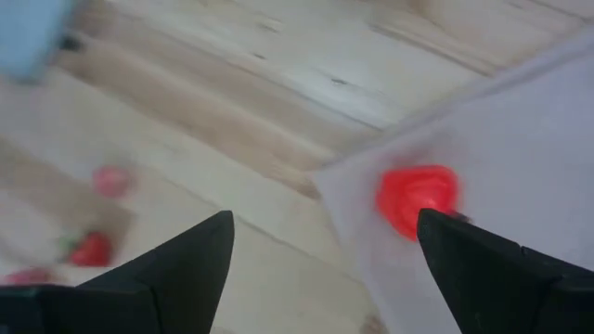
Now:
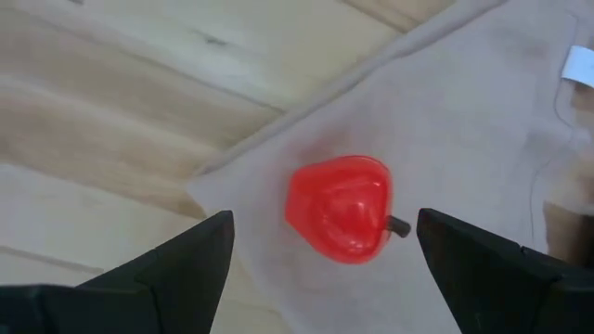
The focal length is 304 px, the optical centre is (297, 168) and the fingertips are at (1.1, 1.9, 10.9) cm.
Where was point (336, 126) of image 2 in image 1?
[424, 143]
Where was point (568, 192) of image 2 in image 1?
out of view
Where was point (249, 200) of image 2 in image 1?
[350, 191]
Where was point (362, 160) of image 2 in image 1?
[436, 168]
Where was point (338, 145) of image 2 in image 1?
[423, 156]
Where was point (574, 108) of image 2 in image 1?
out of view
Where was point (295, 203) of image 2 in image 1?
[384, 196]
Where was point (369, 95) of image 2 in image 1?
[453, 122]
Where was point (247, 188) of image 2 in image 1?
[350, 182]
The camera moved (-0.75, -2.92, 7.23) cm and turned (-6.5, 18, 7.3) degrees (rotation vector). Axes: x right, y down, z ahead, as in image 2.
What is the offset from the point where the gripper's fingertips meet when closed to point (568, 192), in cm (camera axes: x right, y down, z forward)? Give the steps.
Match in image 1: out of view, so can't triangulate
Estimated depth ~ 23.7 cm
Right of the camera ~ 21.5 cm
Down from the camera ~ 1.9 cm
Offset = (right, down, depth) - fingertips = (21.5, 1.9, 23.7) - (1.1, 1.9, 10.9) = (20.4, 0.0, 12.8) cm
Would closing now pinch that exact spot? no
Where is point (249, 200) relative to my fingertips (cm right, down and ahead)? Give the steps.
Match in image 1: (350, 191)
Lens distortion: small
Without the rotation = (350, 191) rotated by (6.5, -18, -7.3) degrees = (254, 155)
Disparity in y = 155 - 200 = -45 px
Pixels from centre = 155 - 168 = -13 px
Depth = (focal length * move down - pixels from centre * move ahead) / disparity = (304 * (-2.92) - (-13) * 7.23) / (-45) = (-887.68 - (-93.99)) / (-45) = -793.69 / (-45) = 17.6 cm
Right of the camera = (x - centre x) * depth / focal length = (249 - 297) * 17.6 / 304 = -2.8 cm
Down from the camera = (y - centre y) * depth / focal length = (200 - 168) * 17.6 / 304 = 1.9 cm
Offset = (right, down, depth) - fingertips = (-2.8, 1.9, 17.6) - (1.1, 1.9, 10.9) = (-3.9, 0.0, 6.7) cm
Would closing now pinch that exact spot? no
